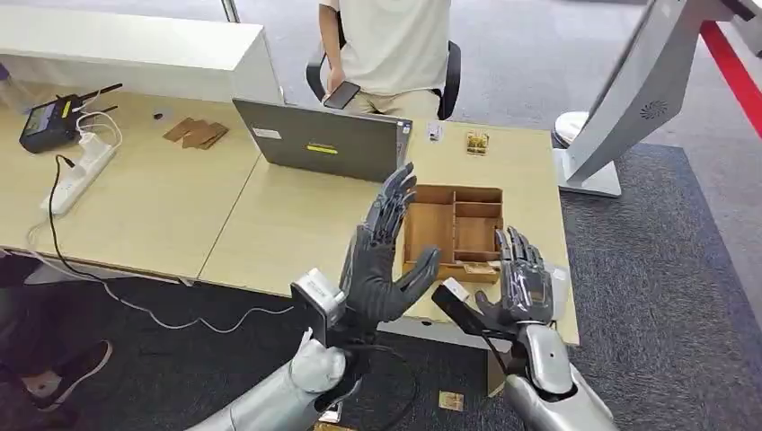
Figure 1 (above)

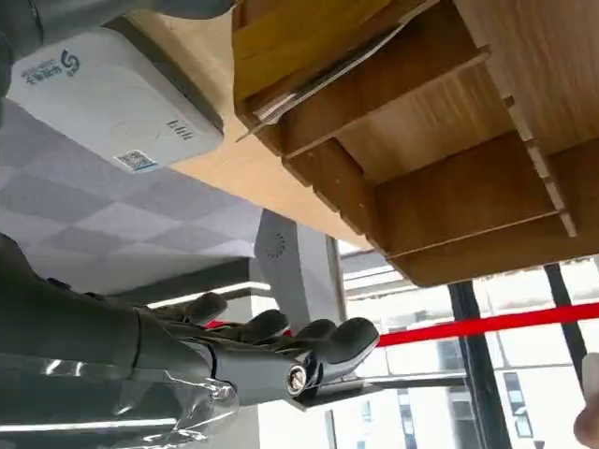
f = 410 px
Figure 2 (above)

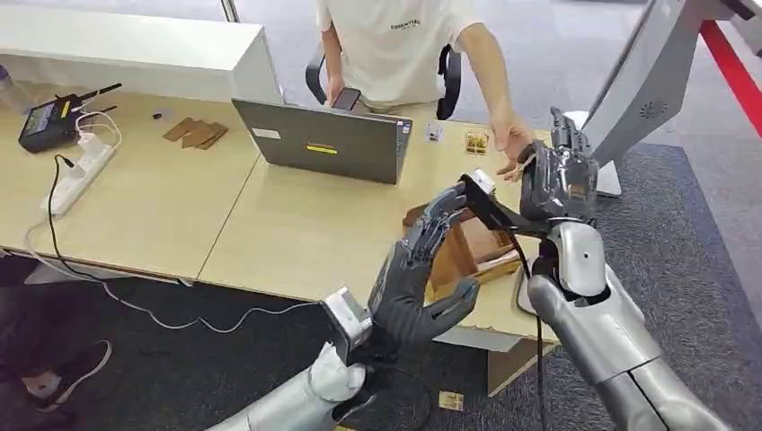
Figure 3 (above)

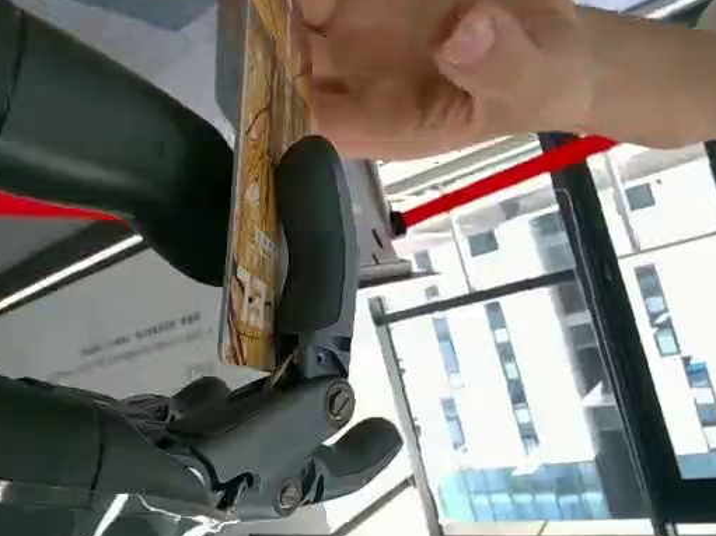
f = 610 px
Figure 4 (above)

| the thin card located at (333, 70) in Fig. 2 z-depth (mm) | 172 |
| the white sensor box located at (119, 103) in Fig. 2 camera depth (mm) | 231 |
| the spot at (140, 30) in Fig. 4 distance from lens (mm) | 1957 |
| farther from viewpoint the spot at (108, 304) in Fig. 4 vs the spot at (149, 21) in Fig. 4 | spot at (108, 304) in Fig. 4 |
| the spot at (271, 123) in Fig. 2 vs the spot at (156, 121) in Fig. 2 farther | spot at (156, 121) in Fig. 2 |
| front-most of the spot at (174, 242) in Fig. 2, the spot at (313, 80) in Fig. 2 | spot at (313, 80) in Fig. 2 |
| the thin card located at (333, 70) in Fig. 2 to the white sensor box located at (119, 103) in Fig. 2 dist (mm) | 134 |
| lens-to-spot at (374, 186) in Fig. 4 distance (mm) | 1569 |
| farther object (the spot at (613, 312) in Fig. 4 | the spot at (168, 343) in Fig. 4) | spot at (168, 343) in Fig. 4 |
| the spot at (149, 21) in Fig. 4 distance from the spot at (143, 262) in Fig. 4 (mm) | 2296 |
